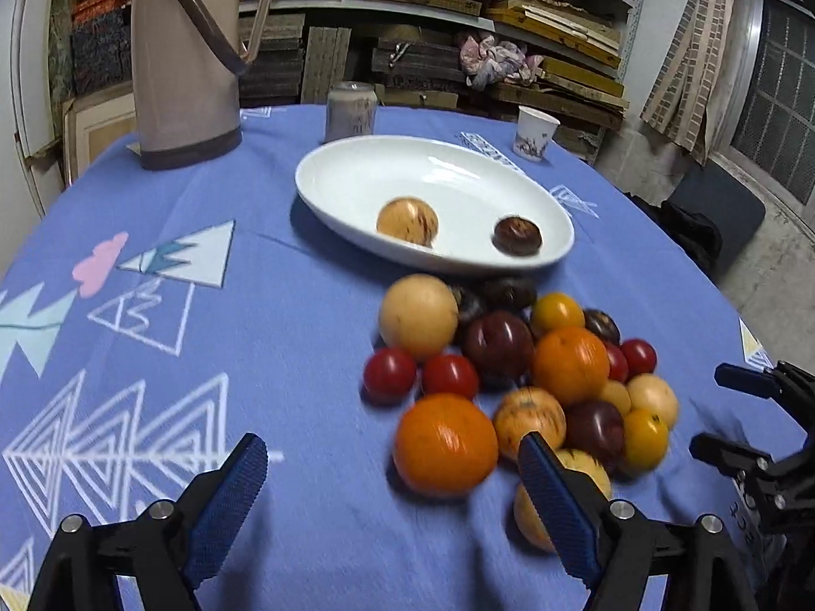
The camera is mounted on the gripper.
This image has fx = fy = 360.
Hey, how wide's the orange at x=444, y=454? (Unit: cm)
Best guess: 4.4 centimetres.
How far is the can at x=351, y=100 to the paper cup at x=537, y=126? (Unit: cm)
That's roughly 30.5 centimetres.
When you look at this picture and think about how far things are from the camera, which would you say is nearer, the white plate at x=348, y=178 or the paper cup at x=537, y=126?
The white plate is closest.
Distance between the orange at x=444, y=454 and the white plate at x=348, y=178 please
(Unit: cm)
It comes to 29.2 centimetres.
For my depth test, please say which of the orange at x=444, y=454 and the can at x=351, y=100 is the farther object.
My answer is the can.
